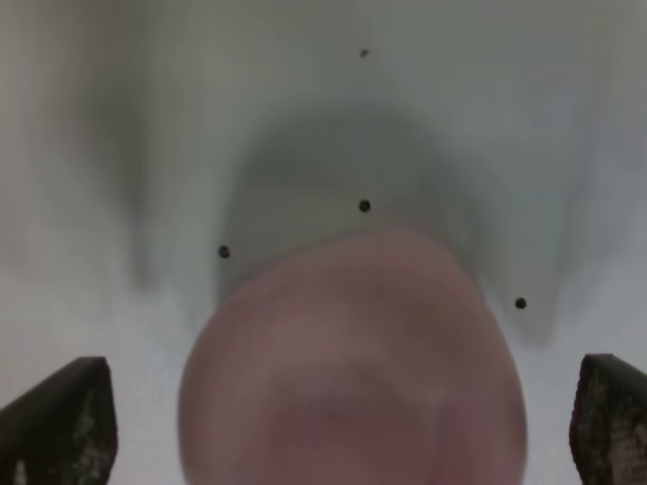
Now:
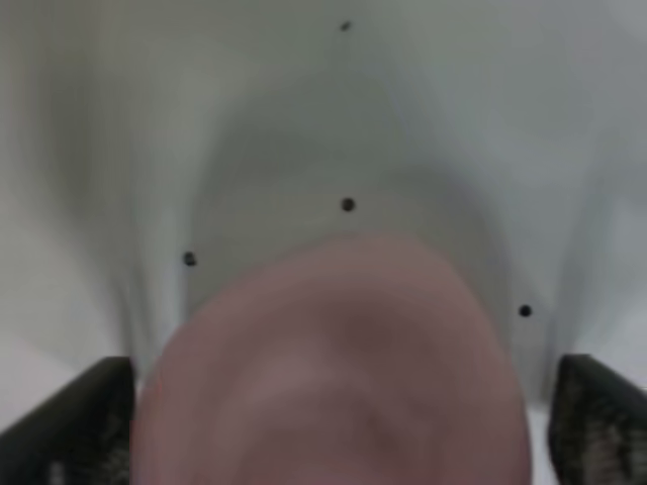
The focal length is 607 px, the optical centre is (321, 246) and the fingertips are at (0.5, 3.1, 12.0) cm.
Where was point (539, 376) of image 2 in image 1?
[532, 359]
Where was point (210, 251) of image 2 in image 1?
[242, 244]
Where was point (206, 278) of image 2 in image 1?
[239, 267]
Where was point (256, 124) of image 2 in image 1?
[284, 136]
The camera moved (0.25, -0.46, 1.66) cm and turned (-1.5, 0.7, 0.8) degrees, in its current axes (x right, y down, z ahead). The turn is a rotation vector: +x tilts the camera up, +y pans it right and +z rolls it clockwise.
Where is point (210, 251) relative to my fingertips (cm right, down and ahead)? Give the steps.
In image 1: (242, 244)
Lens distortion: small
Without the rotation = (242, 244) rotated by (1.5, -0.7, -0.8) degrees = (234, 229)
Disparity in x = 234 - 210 = 24 px
Pixels from centre = 234 - 321 = -87 px
Depth = (focal length * move right - pixels from centre * move ahead) / disparity = (607 * 0.25 - (-87) * 1.66) / 24 = (151.75 - (-144.42)) / 24 = 296.17 / 24 = 12.3 cm
Right of the camera = (x - centre x) * depth / focal length = (210 - 321) * 12.3 / 607 = -2.2 cm
Down from the camera = (y - centre y) * depth / focal length = (251 - 246) * 12.3 / 607 = 0.1 cm
Offset = (right, down, depth) - fingertips = (-2.2, 0.1, 12.3) - (0.5, 3.1, 12.0) = (-2.7, -3.0, 0.3) cm
If I closed now, would that point be between the fingertips? no
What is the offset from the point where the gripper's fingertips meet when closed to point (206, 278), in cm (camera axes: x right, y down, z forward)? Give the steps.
In image 1: (239, 267)
Lens distortion: small
Without the rotation = (239, 267) rotated by (1.5, -0.7, -0.8) degrees = (232, 252)
Disparity in x = 232 - 206 = 26 px
Pixels from centre = 232 - 321 = -89 px
Depth = (focal length * move right - pixels from centre * move ahead) / disparity = (607 * 0.25 - (-89) * 1.66) / 26 = (151.75 - (-147.74)) / 26 = 299.49 / 26 = 11.5 cm
Right of the camera = (x - centre x) * depth / focal length = (206 - 321) * 11.5 / 607 = -2.2 cm
Down from the camera = (y - centre y) * depth / focal length = (278 - 246) * 11.5 / 607 = 0.6 cm
Offset = (right, down, depth) - fingertips = (-2.2, 0.6, 11.5) - (0.5, 3.1, 12.0) = (-2.7, -2.5, -0.5) cm
If I closed now, would that point be between the fingertips? no
